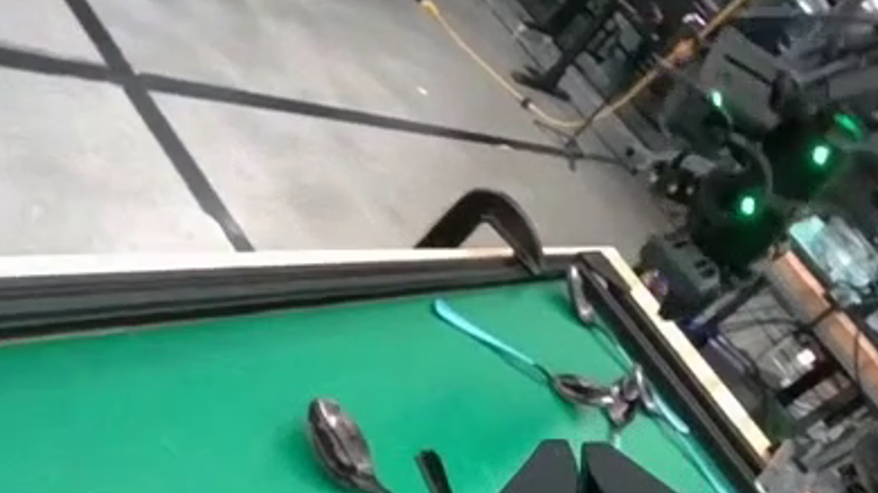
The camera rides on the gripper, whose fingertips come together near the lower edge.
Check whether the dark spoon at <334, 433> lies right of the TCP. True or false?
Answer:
false
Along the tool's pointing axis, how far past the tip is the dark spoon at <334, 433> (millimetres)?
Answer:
236
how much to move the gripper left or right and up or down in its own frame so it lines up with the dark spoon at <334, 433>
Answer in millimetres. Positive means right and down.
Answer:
(-100, 112)
